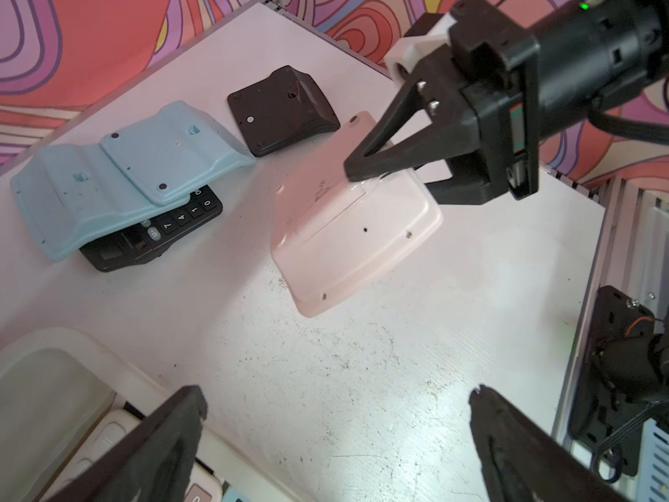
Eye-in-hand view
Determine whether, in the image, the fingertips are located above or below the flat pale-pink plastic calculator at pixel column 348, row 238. Below.
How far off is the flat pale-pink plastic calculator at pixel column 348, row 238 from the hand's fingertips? 10.4 centimetres.
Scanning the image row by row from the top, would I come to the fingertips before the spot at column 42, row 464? Yes.
